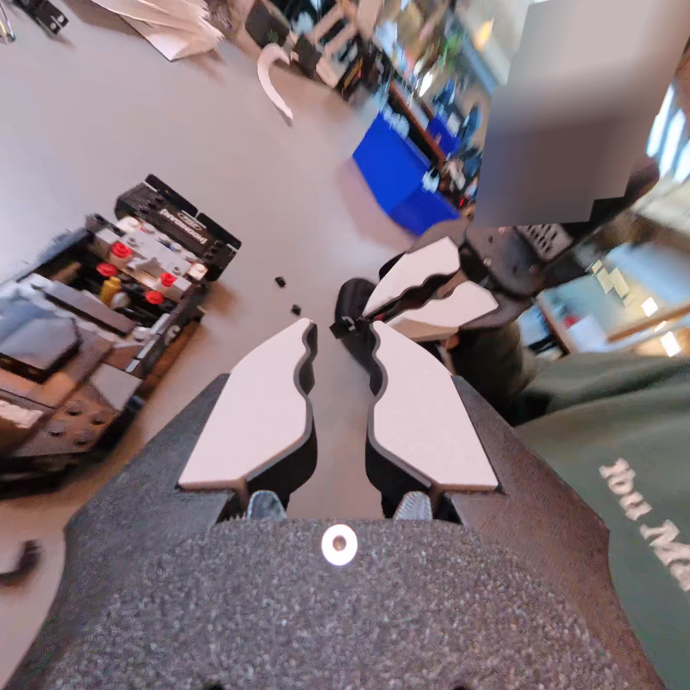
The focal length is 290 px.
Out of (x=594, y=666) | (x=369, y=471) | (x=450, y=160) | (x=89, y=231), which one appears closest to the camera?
(x=594, y=666)

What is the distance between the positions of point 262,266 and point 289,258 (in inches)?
1.72

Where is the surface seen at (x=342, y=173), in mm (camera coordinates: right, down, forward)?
(-4, -328, 554)

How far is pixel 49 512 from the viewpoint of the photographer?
10.8cm

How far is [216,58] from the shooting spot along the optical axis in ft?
1.31

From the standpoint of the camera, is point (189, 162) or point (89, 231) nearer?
point (89, 231)

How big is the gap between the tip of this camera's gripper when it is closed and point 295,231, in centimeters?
22.3

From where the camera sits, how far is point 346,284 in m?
0.33

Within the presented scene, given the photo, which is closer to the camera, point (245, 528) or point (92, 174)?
point (245, 528)

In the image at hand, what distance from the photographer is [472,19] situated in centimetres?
434.8

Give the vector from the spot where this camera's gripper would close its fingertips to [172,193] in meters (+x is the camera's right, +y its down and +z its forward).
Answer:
(-0.108, -0.086, 0.039)

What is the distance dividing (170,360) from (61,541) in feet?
0.28

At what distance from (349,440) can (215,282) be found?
6.26 inches

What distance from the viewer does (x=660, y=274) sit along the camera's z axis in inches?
171.41

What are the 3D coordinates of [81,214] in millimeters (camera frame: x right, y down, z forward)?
(-155, -77, 170)

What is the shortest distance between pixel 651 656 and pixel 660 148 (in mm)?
6528

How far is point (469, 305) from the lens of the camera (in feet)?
0.66

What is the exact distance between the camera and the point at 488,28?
4332mm

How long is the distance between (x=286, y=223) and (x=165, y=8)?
25.0cm

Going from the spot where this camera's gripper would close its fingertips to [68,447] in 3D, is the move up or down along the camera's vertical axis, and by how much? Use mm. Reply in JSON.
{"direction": "down", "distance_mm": 45}

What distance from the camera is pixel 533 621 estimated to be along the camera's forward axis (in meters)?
0.04

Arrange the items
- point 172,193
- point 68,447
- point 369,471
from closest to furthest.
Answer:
point 369,471 < point 68,447 < point 172,193

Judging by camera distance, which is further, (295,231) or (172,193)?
(295,231)

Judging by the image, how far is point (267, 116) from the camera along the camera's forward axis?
1.396ft

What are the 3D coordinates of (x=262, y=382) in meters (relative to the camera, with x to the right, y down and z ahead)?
(-0.025, 0.012, 0.089)

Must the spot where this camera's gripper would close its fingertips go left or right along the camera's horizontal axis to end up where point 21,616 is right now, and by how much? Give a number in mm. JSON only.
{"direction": "left", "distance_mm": 104}

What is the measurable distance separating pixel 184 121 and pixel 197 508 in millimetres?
358
